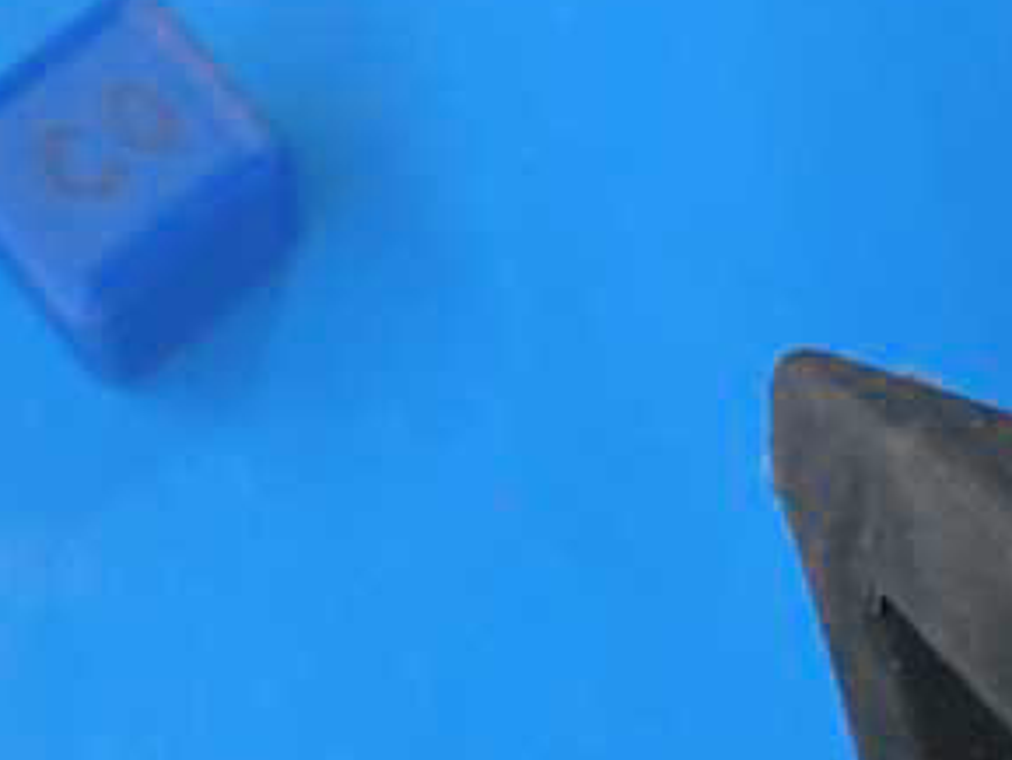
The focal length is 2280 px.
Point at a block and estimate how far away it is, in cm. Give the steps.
Location: (113, 173)
Opposite edges: (30, 54), (224, 312)
Size in pixels = √((224 - 30)² + (312 - 54)²) = 323 px
Actual size ≈ 5.0 cm
Depth = focal length · actual size / size in pixels = 2280 · 5.0 / 323 = 35.3 cm
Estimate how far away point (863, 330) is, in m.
0.363
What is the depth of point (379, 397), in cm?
35.9
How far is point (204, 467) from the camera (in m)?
0.356
